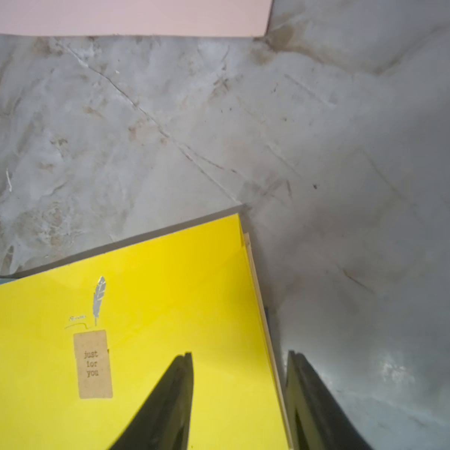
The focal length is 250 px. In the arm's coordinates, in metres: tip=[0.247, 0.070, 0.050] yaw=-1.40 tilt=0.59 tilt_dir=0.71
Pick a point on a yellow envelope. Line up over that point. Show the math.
Yellow envelope: at (179, 303)
Where the gripper would land: (259, 339)
Offset right in the picture ≈ -0.044 m
Offset up in the picture ≈ 0.012 m
Picture right, in the arm's axes = (cos(yaw), sin(yaw)) = (cos(-1.40), sin(-1.40)) = (0.170, -0.985)
Picture up, in the arm's axes = (-sin(yaw), cos(yaw)) = (0.985, 0.170)
Move = offset right × picture right + offset up × picture up = -0.044 × (0.170, -0.985) + 0.012 × (0.985, 0.170) = (0.004, 0.045) m
New position = tip + move = (0.247, 0.070) + (0.004, 0.045) = (0.251, 0.115) m
Length of the move = √(0.004² + 0.045²) = 0.045 m
Lined up before moving (within 0.02 m)? 0.045 ≥ 0.02, so no
